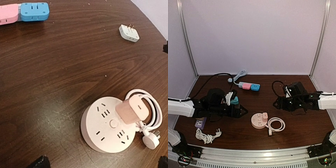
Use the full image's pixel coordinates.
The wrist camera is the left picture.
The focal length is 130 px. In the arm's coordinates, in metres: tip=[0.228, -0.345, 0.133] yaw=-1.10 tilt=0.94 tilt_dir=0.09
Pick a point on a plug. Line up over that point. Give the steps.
Plug: pixel (136, 110)
Spot straight below the gripper: (69, 157)
Error right in the picture ≈ 0.083 m
Error up in the picture ≈ 0.073 m
Picture right, in the arm's axes = (cos(yaw), sin(yaw)) = (cos(-1.10), sin(-1.10)) = (0.454, -0.891)
Picture up, in the arm's axes = (-sin(yaw), cos(yaw)) = (0.891, 0.454)
Move = error right * picture right + error up * picture up = 0.083 * (0.454, -0.891) + 0.073 * (0.891, 0.454) = (0.103, -0.041) m
Target = tip + move = (0.228, -0.345) + (0.103, -0.041) = (0.331, -0.386) m
Length of the move = sqrt(0.103^2 + (-0.041)^2) = 0.111 m
Lined up already (within 0.02 m)? 0.111 >= 0.02, so no
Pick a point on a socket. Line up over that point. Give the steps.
Socket: pixel (105, 124)
Spot straight below the gripper: (69, 157)
Error right in the picture ≈ 0.050 m
Error up in the picture ≈ 0.056 m
Picture right, in the arm's axes = (cos(yaw), sin(yaw)) = (cos(-1.10), sin(-1.10)) = (0.454, -0.891)
Picture up, in the arm's axes = (-sin(yaw), cos(yaw)) = (0.891, 0.454)
Move = error right * picture right + error up * picture up = 0.050 * (0.454, -0.891) + 0.056 * (0.891, 0.454) = (0.073, -0.019) m
Target = tip + move = (0.228, -0.345) + (0.073, -0.019) = (0.301, -0.364) m
Length of the move = sqrt(0.073^2 + (-0.019)^2) = 0.075 m
Lined up already (within 0.02 m)? 0.075 >= 0.02, so no
